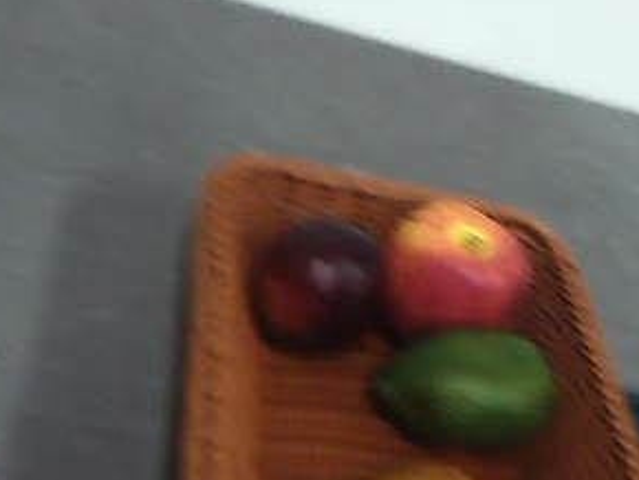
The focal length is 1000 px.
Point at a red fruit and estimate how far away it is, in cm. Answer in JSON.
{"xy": [320, 276], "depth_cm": 44.4}
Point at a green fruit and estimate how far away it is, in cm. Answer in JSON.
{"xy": [466, 386], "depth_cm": 43.5}
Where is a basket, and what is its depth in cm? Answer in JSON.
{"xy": [285, 434], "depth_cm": 43.7}
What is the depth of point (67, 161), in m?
0.533
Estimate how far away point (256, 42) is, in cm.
70.8
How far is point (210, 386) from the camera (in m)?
0.375
